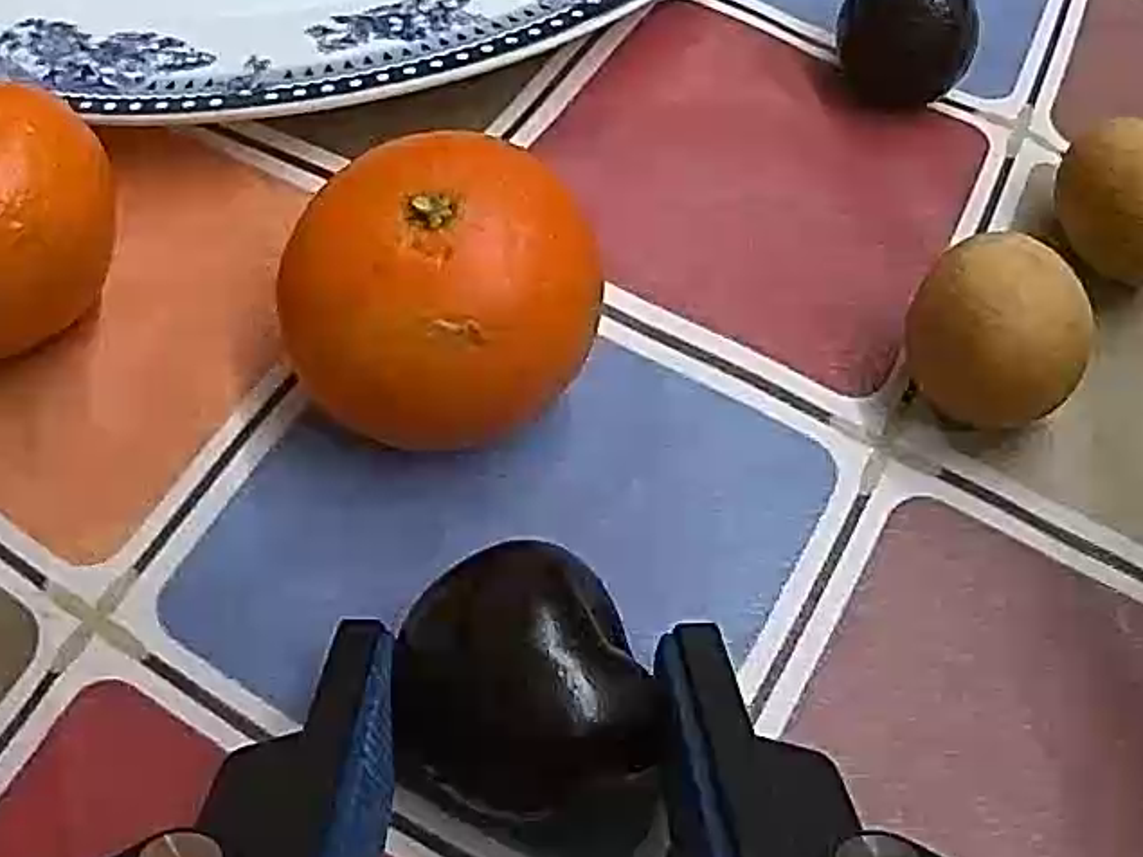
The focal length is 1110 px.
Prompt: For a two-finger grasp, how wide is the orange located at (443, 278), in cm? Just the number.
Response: 4.0

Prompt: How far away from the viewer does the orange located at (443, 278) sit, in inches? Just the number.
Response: 4.9

